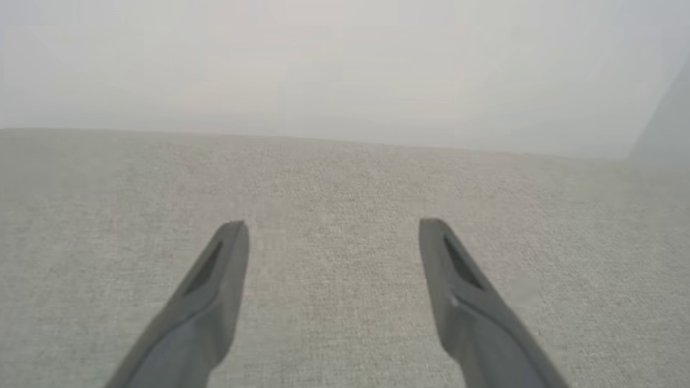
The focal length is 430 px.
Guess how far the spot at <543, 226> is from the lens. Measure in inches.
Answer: Roughly 12.6 in from the viewpoint.
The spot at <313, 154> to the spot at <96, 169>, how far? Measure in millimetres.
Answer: 178 mm or so.
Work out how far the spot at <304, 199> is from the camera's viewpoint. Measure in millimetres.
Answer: The spot at <304, 199> sits about 322 mm away.
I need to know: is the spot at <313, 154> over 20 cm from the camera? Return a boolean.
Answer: true
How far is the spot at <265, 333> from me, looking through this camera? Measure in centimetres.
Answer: 23.1 cm from the camera.
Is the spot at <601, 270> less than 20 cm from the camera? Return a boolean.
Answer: false
